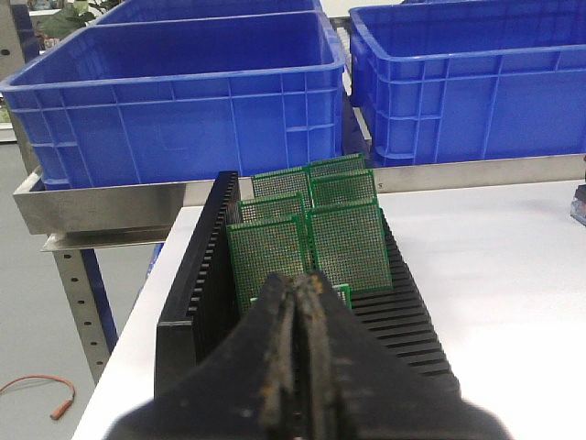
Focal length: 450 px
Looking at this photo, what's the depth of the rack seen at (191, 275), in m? 0.301 m
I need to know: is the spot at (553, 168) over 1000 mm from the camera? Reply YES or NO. NO
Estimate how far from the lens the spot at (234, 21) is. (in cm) 79.5 cm
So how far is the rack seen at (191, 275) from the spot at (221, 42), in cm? 61.4 cm
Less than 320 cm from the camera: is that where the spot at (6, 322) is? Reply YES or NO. YES
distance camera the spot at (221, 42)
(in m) 0.813 m
